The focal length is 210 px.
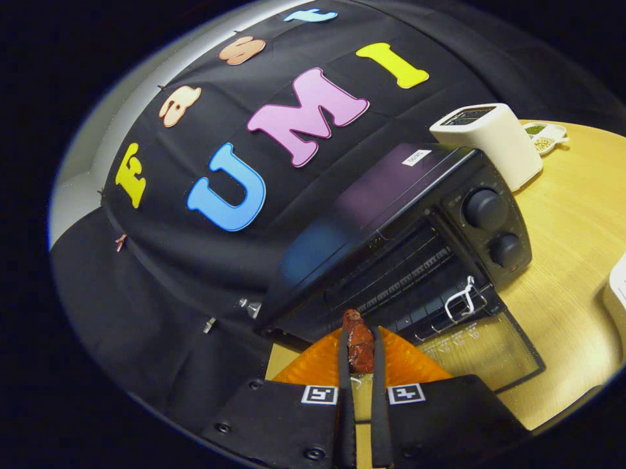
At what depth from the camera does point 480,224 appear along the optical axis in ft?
0.410

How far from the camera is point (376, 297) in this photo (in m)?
0.296

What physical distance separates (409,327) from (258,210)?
0.691 m

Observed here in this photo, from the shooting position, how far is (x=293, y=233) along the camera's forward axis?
0.806 m

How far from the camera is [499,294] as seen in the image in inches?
6.88

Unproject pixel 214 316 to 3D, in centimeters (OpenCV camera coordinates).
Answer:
(-49.4, 43.1, 87.4)

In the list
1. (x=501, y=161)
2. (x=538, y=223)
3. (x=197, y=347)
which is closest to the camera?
(x=538, y=223)

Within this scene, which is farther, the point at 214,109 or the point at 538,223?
the point at 214,109

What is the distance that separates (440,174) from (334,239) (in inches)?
4.92

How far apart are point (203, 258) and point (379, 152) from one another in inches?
33.57

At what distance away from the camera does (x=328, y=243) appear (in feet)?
0.733

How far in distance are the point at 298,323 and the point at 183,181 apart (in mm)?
824

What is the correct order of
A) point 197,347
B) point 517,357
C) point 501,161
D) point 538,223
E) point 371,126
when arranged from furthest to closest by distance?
1. point 197,347
2. point 371,126
3. point 501,161
4. point 538,223
5. point 517,357

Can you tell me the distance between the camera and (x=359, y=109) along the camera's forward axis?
60.0cm

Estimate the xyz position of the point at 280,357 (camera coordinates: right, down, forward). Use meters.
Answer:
(-0.118, 0.413, 0.536)

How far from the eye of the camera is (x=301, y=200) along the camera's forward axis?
758mm

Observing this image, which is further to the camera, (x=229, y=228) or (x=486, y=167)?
(x=229, y=228)

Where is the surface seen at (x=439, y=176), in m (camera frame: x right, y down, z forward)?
(0.088, -0.049, 0.129)

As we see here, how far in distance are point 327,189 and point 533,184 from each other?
0.620m

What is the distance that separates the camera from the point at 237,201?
77.7cm

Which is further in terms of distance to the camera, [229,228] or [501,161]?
[229,228]

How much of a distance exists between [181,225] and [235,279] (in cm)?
37.2

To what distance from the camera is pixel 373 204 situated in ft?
0.651
